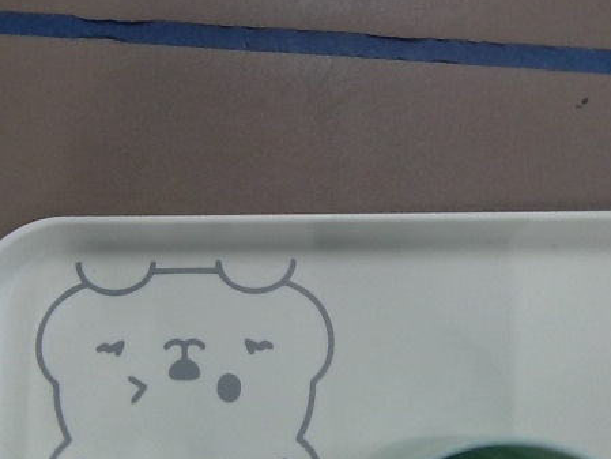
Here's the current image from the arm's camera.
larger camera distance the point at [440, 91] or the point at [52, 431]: the point at [440, 91]
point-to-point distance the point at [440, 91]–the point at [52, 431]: 18.4 cm
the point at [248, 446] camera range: 21.0 cm
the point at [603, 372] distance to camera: 22.2 cm
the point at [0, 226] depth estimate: 22.1 cm
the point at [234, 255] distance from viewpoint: 22.2 cm
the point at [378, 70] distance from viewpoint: 24.1 cm
